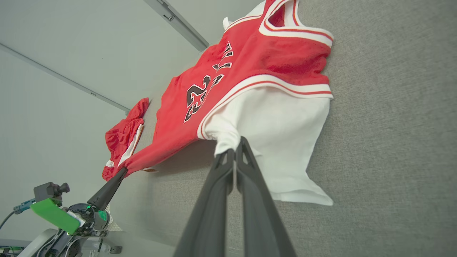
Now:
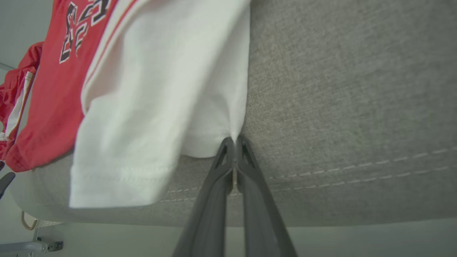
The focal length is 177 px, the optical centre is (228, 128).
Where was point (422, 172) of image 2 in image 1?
out of view
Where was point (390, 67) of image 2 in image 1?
[389, 227]
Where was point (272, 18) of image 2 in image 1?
[329, 181]
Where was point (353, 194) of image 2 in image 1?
out of view
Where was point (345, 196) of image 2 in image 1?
out of view
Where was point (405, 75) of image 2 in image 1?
[396, 234]
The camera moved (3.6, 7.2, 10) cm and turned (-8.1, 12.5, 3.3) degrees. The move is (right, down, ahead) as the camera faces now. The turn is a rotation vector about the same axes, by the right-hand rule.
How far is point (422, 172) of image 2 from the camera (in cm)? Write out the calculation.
Match in image 1: out of view, so can't triangulate
Depth: about 6.5 cm
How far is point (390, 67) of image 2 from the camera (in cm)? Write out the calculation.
Match in image 1: (389, 227)
Lens distortion: too large to triangulate
Depth: about 6.2 cm
